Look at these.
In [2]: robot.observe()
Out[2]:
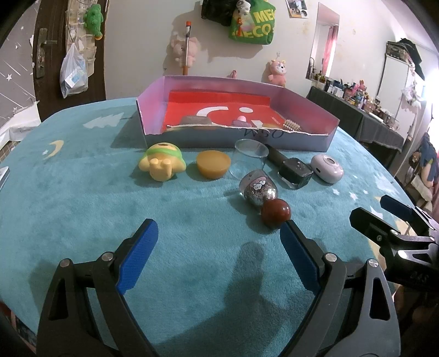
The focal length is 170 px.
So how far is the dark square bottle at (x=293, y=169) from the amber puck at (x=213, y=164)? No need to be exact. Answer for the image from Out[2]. Roughly 9cm in a straight line.
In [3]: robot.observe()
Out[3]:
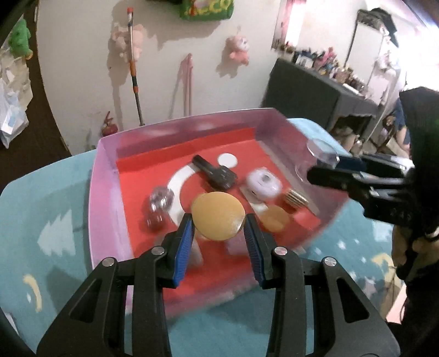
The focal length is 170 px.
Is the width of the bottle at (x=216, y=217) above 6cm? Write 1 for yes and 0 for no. 0
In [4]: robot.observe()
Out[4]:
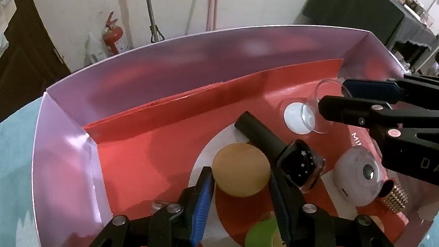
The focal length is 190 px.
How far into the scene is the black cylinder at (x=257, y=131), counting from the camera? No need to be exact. 14cm or so.
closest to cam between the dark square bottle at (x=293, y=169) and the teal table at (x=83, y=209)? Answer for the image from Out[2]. Looks like the teal table.
